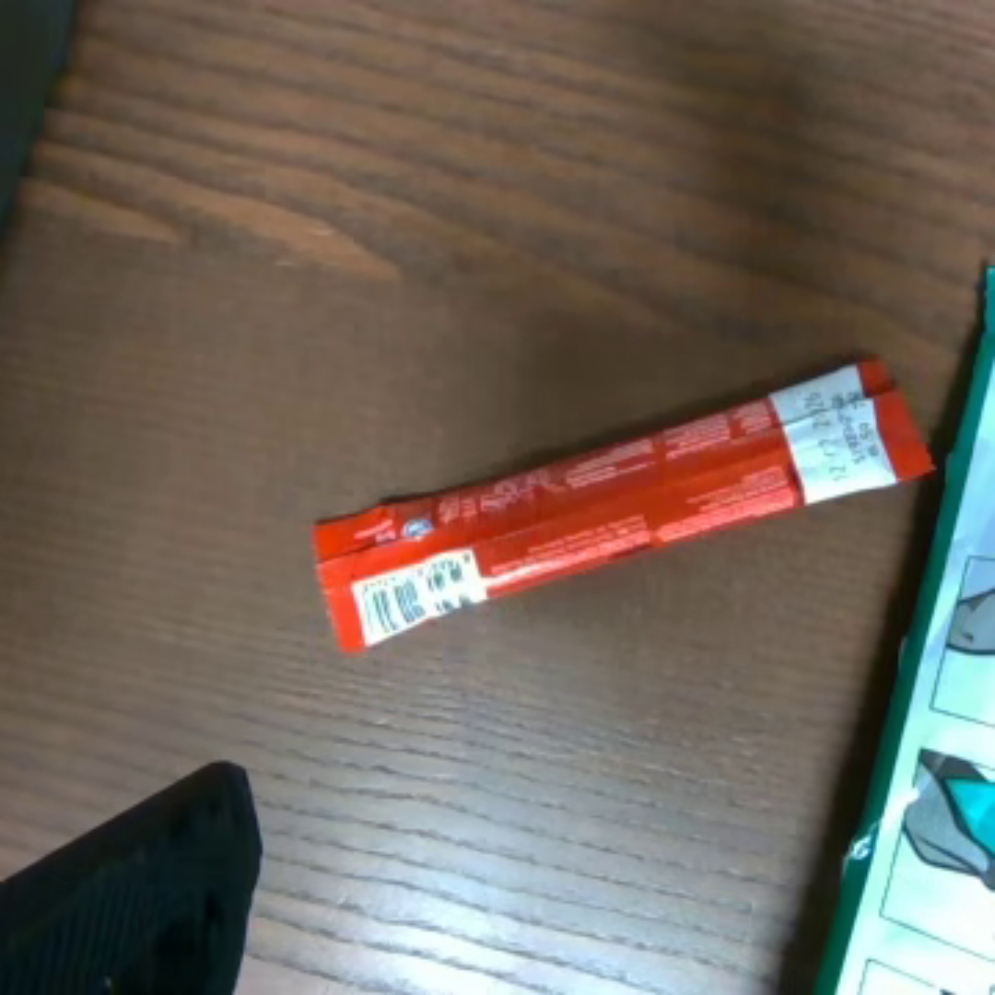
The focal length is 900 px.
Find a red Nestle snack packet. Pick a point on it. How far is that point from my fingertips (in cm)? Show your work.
Where the fingertips would meet: pixel (615, 817), depth ~ 9.5 cm
Red Nestle snack packet: pixel (432, 554), depth ~ 22.9 cm
Forward = object depth - fingertip depth = 22.9 - 9.5 = 13.4 cm
Right of the fingertips ~ -4.8 cm
Down from the fingertips ~ -2.0 cm
Straight-line distance = sqrt(forward**2 + right**2 + down**2) = sqrt(13.4**2 + (-4.8)**2 + (-2.0)**2) = 14.4 cm
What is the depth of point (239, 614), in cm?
23.2
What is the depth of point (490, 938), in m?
0.23
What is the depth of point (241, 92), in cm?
24.7
